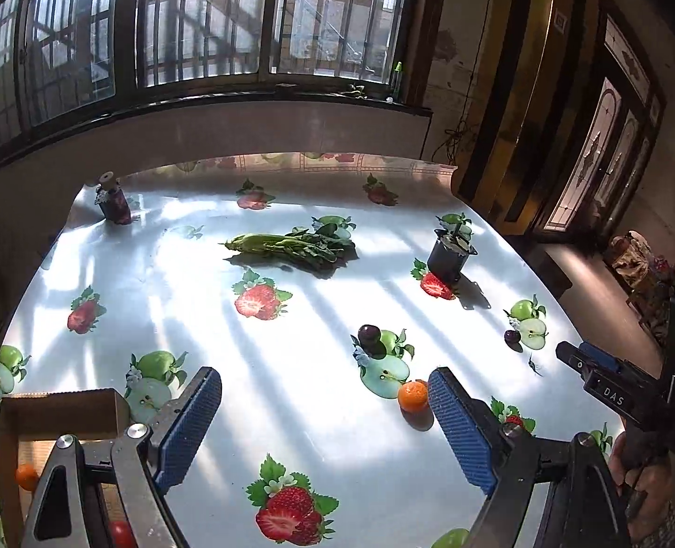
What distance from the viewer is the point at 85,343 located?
253 mm

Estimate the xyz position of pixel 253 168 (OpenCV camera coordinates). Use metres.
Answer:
(-0.167, -0.215, 0.536)

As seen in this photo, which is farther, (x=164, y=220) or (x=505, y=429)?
(x=164, y=220)

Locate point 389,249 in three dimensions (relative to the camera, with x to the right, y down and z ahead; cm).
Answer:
(8.5, -4.1, 46.8)

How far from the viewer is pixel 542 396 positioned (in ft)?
0.96

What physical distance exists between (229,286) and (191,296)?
5.4 cm

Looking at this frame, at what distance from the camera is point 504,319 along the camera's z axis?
389 millimetres

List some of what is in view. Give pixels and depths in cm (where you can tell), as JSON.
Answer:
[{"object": "small orange mandarin", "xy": [412, 396], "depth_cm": 26.0}, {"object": "worktop", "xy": [308, 349], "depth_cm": 31.1}, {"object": "brown cardboard box", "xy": [61, 405]}]

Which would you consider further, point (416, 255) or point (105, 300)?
point (416, 255)

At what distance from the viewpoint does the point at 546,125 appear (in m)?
0.94

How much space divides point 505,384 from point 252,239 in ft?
1.30

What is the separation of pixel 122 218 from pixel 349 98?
97.1 centimetres

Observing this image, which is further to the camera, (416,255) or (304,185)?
(304,185)

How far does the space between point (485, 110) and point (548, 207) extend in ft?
4.56

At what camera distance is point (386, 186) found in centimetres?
60.7

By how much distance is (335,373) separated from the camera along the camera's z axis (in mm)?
294

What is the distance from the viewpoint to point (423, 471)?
0.732 ft

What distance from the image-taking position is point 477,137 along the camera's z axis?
3.926 ft
